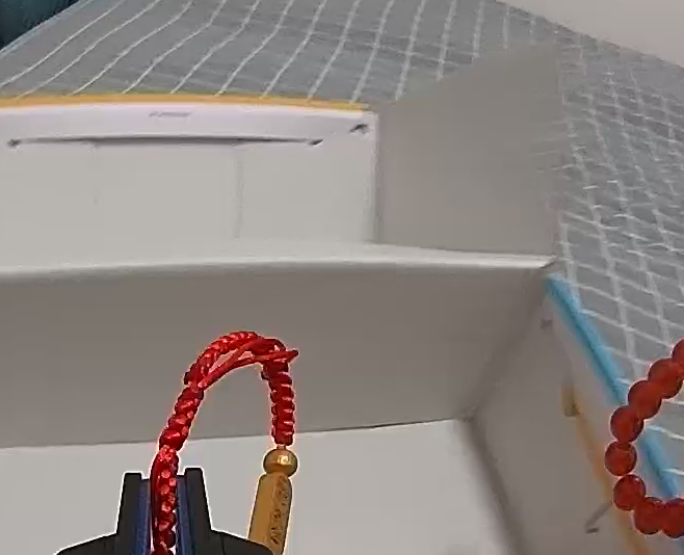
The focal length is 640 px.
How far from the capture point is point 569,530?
0.285m

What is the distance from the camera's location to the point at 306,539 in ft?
0.979

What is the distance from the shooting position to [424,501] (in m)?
0.332

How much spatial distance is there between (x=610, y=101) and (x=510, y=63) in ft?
2.356

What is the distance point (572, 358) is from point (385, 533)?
129 millimetres

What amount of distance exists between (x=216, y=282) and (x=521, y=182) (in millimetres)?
182

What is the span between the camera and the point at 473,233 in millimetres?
389

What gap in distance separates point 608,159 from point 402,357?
2.036ft

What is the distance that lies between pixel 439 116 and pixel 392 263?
18.6 centimetres

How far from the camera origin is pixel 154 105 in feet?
1.501

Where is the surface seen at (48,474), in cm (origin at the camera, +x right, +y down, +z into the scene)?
(-14.5, 9.9, 28.5)

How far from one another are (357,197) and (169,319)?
0.279 metres

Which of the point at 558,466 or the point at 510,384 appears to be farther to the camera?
the point at 510,384

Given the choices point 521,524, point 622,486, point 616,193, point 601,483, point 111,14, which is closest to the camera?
point 622,486

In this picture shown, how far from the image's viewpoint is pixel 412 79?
864mm

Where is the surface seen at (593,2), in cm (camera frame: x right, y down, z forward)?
(52.0, -52.7, 110.1)

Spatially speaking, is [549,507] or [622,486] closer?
[622,486]

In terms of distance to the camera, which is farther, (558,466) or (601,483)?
(558,466)

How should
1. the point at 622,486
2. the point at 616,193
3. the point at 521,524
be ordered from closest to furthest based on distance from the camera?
the point at 622,486 < the point at 521,524 < the point at 616,193

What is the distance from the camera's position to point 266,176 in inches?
19.36

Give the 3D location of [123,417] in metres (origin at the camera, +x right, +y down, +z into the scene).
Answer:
(-0.107, 0.069, 0.298)

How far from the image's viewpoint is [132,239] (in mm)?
453

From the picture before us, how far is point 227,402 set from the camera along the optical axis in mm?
311
